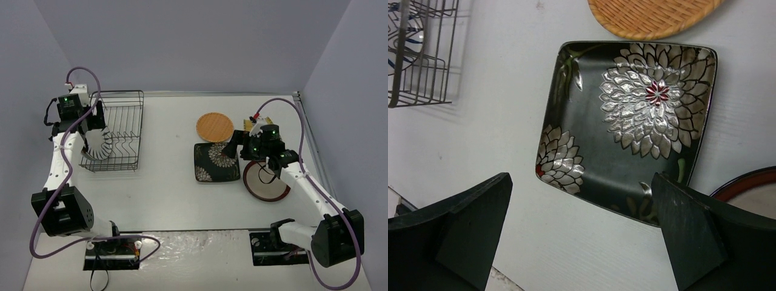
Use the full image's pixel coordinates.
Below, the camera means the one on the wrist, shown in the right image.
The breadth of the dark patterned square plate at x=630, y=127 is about 7.5 inches.
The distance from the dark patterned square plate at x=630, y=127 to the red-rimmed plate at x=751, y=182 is 5.2 inches.
